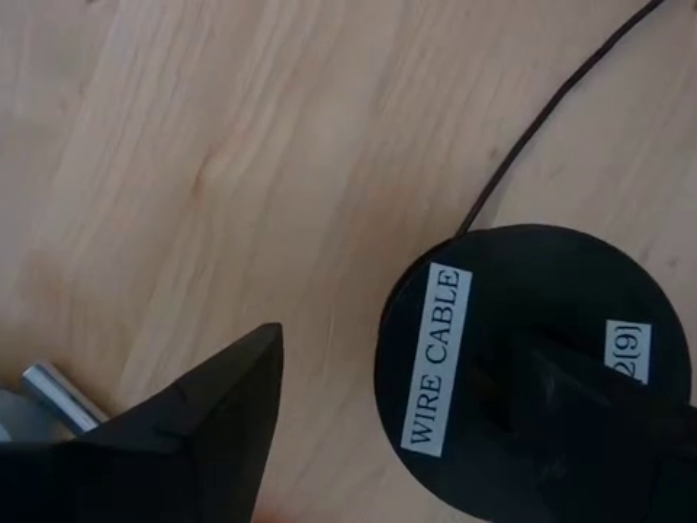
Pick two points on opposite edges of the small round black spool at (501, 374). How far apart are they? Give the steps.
Real span ≈ 6.6 cm
Edge pixels: (403, 461), (631, 260)
Span in pixels = √((631 − 403)² + (461 − 260)²) = 304 px
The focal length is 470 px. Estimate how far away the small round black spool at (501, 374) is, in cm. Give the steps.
Distance from the camera = focal length × real span ÷ span in pixels = 470 × 6.6 ÷ 304 = 10.2 cm
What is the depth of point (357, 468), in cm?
14.1
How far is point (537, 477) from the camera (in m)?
0.09
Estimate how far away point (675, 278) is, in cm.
13.1
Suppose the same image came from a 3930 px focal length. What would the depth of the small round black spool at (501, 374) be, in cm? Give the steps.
Distance from the camera = focal length × real span ÷ span in pixels = 3930 × 6.6 ÷ 304 = 85.3 cm
